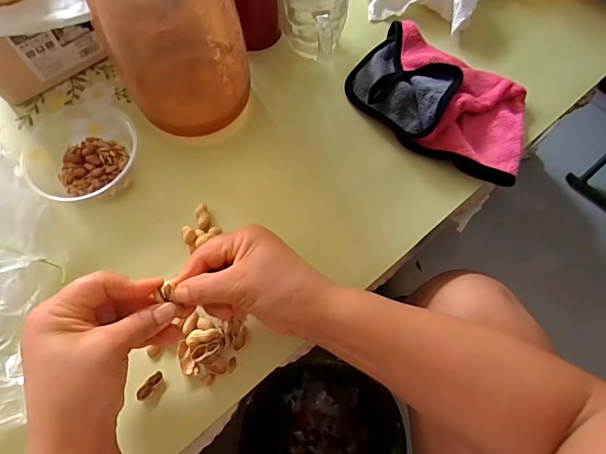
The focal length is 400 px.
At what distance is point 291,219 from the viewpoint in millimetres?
409

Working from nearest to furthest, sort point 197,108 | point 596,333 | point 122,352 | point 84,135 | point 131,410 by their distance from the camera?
point 122,352
point 131,410
point 197,108
point 84,135
point 596,333

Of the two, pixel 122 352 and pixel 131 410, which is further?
pixel 131 410

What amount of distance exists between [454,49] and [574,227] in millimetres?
790

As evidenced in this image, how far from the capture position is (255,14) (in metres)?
0.440

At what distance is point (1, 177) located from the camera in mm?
372

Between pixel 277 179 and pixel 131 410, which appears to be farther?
pixel 277 179

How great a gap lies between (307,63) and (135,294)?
1.085ft

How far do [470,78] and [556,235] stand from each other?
0.883 metres

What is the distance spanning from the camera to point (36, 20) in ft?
1.215

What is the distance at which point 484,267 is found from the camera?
1.510m

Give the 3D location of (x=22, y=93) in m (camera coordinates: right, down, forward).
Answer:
(-0.316, -0.150, 0.448)

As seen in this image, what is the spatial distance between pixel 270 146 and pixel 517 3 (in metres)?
0.356

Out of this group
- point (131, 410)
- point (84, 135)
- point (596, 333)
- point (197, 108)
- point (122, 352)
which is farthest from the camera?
point (596, 333)

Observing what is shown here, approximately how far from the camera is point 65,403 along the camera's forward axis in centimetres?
23.7

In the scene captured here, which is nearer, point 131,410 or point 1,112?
point 131,410

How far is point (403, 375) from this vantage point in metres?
0.293

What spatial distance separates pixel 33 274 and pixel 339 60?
1.288ft

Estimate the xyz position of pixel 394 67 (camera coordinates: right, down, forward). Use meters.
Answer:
(0.103, -0.181, 0.449)

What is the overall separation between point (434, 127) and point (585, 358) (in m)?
1.209

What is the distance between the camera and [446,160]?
1.371 ft

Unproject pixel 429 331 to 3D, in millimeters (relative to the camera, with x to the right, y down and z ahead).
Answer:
(91, 75, 285)

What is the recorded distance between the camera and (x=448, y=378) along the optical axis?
0.910 feet
